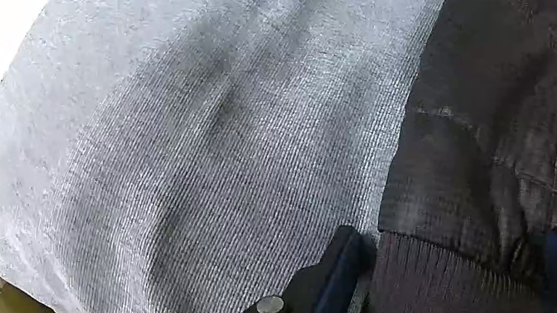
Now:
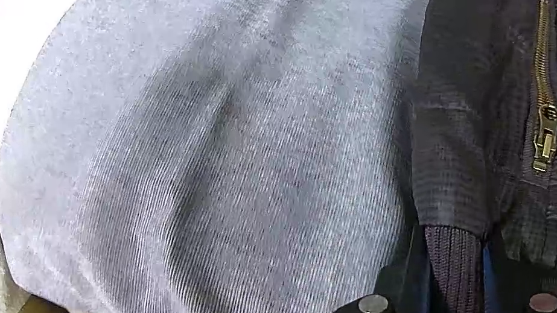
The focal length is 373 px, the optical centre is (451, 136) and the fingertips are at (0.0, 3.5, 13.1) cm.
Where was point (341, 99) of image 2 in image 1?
[358, 111]
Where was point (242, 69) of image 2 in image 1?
[247, 62]
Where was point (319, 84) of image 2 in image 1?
[334, 89]
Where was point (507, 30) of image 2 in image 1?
[545, 32]
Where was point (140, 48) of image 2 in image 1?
[138, 27]
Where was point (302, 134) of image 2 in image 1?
[310, 147]
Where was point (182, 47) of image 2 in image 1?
[182, 30]
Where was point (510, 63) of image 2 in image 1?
[545, 67]
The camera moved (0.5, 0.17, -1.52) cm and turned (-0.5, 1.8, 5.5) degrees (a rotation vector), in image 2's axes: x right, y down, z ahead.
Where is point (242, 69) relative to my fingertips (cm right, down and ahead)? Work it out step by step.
Match in image 1: (247, 62)
Lens distortion: too large to triangulate
Depth by eye ≈ 15.2 cm
Right of the camera ≈ -9.8 cm
Down from the camera ≈ -3.1 cm
From the fingertips = (right, down, depth) - fingertips = (-9.8, -3.1, 15.2) - (0.0, 3.5, 13.1) = (-9.8, -6.6, 2.1) cm
Is that point where the fingertips would close? no
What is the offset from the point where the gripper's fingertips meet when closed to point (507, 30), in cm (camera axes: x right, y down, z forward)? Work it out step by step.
Match in image 1: (545, 32)
Lens distortion: small
With the camera's turn undone = (545, 32) rotated by (0.5, -1.8, -5.5) degrees = (522, 21)
Parallax in x = 522 - 507 = 15 px
Pixels from centre = 522 - 451 = 71 px
Depth = (focal length · move right - pixels from centre · move ahead) / parallax = (373 · 0.5 - 71 · (-1.52)) / 15 = (186.5 - (-107.92)) / 15 = 294.42 / 15 = 19.6 cm
Right of the camera ≈ 3.0 cm
Down from the camera ≈ -5.8 cm
From the fingertips = (right, down, depth) - fingertips = (3.0, -5.8, 19.6) - (0.0, 3.5, 13.1) = (3.0, -9.3, 6.5) cm
Is that point where the fingertips would close? no
